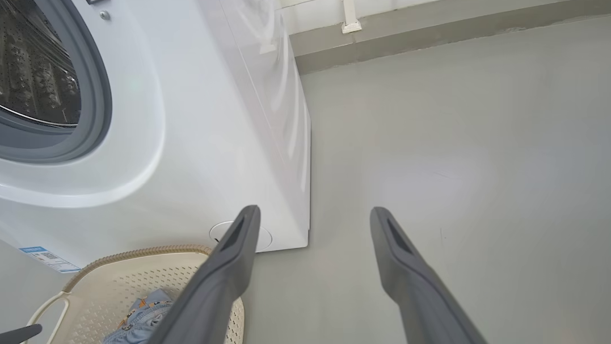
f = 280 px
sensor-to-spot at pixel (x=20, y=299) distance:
23.8 inches
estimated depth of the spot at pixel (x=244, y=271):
3.2 inches
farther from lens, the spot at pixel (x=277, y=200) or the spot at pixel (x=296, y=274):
the spot at pixel (x=296, y=274)
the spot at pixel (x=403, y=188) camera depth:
22.2 inches
